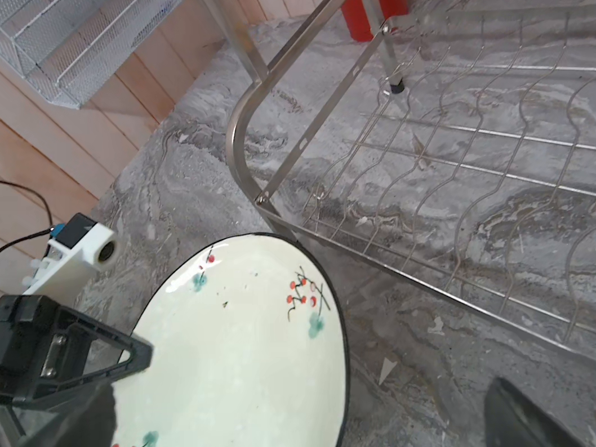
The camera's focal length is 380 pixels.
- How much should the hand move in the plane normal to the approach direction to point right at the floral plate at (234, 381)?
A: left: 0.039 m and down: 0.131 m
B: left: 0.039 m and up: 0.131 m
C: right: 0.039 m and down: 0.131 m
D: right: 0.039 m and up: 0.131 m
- A: left: 0.039 m and down: 0.131 m
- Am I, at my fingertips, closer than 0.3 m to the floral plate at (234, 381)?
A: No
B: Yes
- B: Yes
